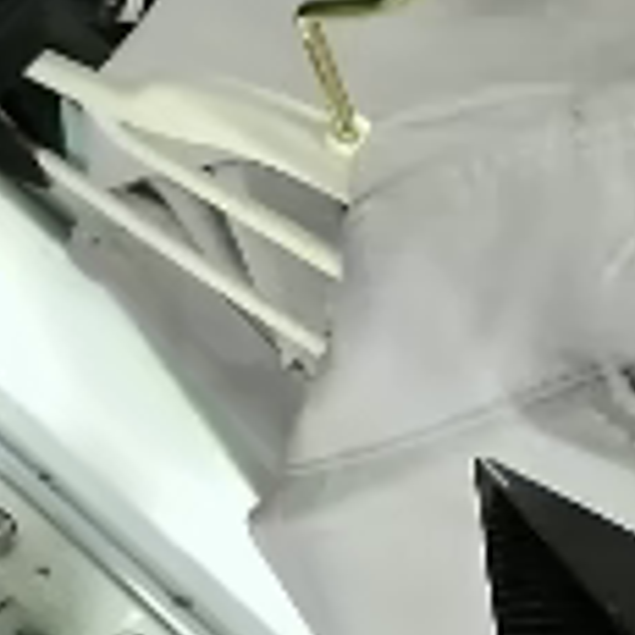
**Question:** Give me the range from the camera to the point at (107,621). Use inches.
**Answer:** That's 19.4 inches.

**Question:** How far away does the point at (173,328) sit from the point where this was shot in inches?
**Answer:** The camera is 18.4 inches from the point at (173,328).

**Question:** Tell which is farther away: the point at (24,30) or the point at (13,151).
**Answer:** The point at (13,151) is further away.

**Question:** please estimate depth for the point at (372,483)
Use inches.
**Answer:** The point at (372,483) sits about 10.9 inches away.

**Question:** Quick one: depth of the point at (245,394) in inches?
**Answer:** 18.3 inches.

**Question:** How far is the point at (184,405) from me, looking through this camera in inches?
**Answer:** 18.7 inches or so.

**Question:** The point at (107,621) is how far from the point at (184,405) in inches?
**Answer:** Just about 3.7 inches.

